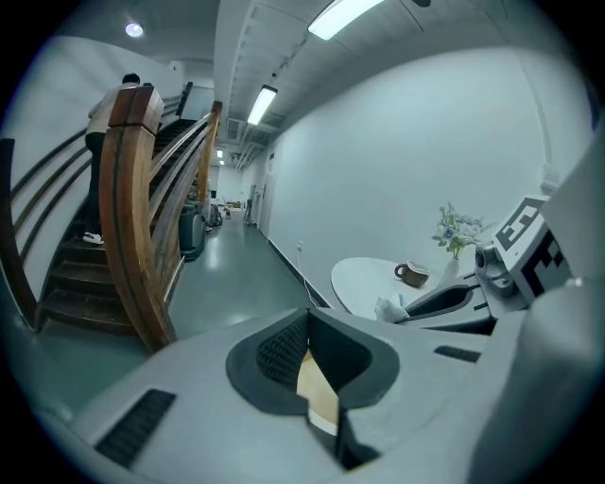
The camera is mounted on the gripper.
Input: Determine the distance from the surface at x=201, y=276 to the surface at x=238, y=233. Answer in m. No need to be exact. Return JSON.
Output: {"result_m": 1.7}
Input: Depth reading at the surface at x=336, y=306? Answer in m. No need to be exact. Return JSON.
Output: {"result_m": 1.2}
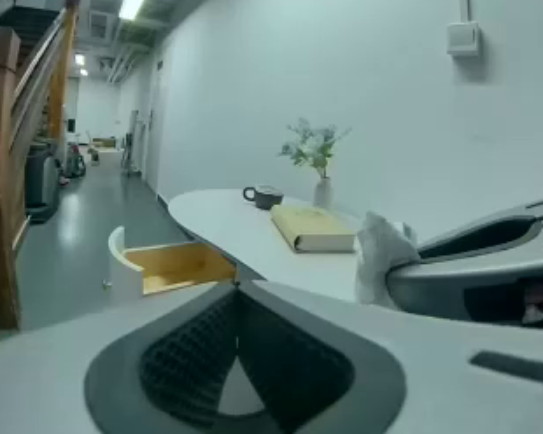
Input: Determine the distance from the surface at x=121, y=49 to the surface at x=70, y=191. Answer in m. No need to be exact. Return JSON.
Output: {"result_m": 2.7}
Input: Depth reading at the surface at x=198, y=217? Answer in m. No need to be exact. Return JSON.
Output: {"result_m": 0.7}
